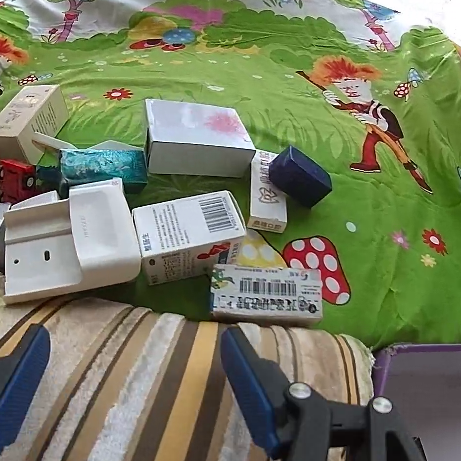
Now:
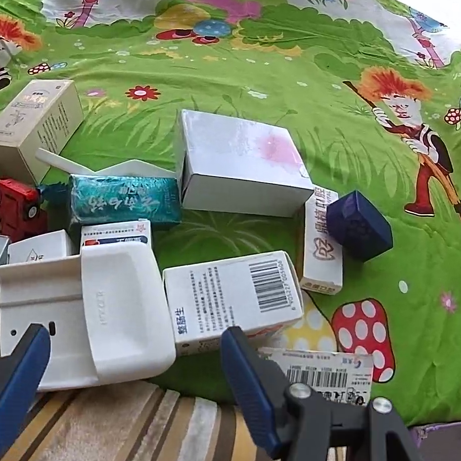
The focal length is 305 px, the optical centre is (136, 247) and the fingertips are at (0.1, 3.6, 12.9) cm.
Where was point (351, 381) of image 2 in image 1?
[301, 291]
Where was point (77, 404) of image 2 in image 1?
[66, 308]
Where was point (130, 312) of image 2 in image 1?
[106, 229]
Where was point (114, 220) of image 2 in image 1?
[94, 180]
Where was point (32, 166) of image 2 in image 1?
[28, 153]
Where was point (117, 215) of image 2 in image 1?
[97, 176]
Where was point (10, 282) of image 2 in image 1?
[13, 225]
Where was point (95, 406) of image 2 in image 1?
[80, 309]
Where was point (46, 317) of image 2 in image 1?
[43, 247]
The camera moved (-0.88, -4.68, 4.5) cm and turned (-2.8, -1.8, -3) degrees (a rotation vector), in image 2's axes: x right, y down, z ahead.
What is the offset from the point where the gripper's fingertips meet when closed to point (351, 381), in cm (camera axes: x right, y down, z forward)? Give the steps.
In image 1: (301, 291)
Lens distortion: too large to triangulate
Estimated depth ≈ 12.1 cm
Right of the camera ≈ 11.5 cm
Down from the camera ≈ 7.2 cm
Offset = (right, down, depth) - fingertips = (11.5, 7.2, 12.1) - (0.1, 3.6, 12.9) = (11.4, 3.6, -0.8) cm
Would closing now pinch that exact spot? no
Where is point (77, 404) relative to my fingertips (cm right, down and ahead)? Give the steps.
In image 1: (66, 308)
Lens distortion: too large to triangulate
Estimated depth ≈ 12.2 cm
Right of the camera ≈ -2.6 cm
Down from the camera ≈ 7.0 cm
Offset = (right, down, depth) - fingertips = (-2.6, 7.0, 12.2) - (0.1, 3.6, 12.9) = (-2.7, 3.4, -0.7) cm
Would closing now pinch that exact spot? no
